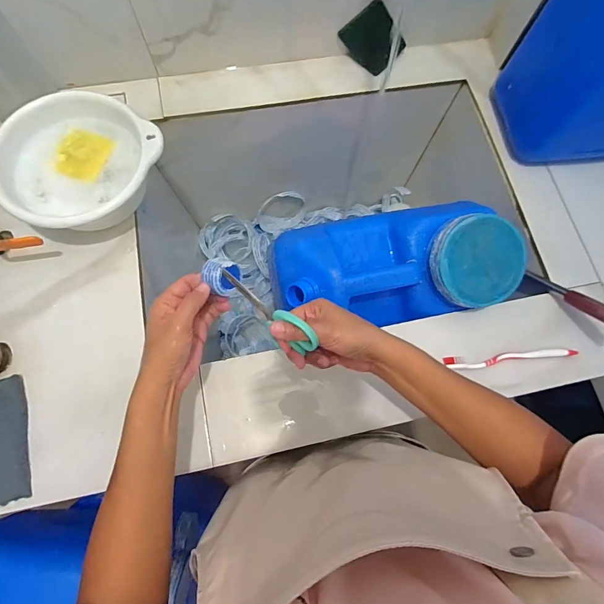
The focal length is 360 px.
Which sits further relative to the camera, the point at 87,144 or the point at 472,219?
the point at 87,144

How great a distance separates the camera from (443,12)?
1.982 ft

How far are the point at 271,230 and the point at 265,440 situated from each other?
59.4 centimetres

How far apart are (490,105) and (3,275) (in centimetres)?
80.7

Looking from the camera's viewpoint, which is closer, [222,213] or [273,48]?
[273,48]

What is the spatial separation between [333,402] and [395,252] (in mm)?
229

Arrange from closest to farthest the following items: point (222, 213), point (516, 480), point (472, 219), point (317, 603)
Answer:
point (317, 603) < point (516, 480) < point (472, 219) < point (222, 213)

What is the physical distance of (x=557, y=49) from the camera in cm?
49.1

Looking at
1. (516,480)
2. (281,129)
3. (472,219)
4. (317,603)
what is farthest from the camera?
(281,129)

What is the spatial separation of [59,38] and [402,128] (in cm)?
61.8

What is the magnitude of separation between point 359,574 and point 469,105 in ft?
2.35

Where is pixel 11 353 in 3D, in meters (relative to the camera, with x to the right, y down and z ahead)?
(-0.387, 0.069, 0.485)

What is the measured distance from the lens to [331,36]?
1.958ft

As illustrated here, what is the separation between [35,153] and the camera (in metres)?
0.51

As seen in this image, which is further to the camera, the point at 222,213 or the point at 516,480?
the point at 222,213

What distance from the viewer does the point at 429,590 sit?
205 millimetres

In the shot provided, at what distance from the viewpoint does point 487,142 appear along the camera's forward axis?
62.1cm

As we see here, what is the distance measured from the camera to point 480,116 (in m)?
0.63

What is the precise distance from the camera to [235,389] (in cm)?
48.0

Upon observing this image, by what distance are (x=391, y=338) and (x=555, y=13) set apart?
49.4 centimetres

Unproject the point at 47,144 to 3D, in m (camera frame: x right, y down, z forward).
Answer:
(-0.365, -0.226, 0.521)

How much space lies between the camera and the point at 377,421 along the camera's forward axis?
0.50m

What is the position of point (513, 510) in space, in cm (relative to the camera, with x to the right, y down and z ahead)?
(14.5, 14.3, 25.0)
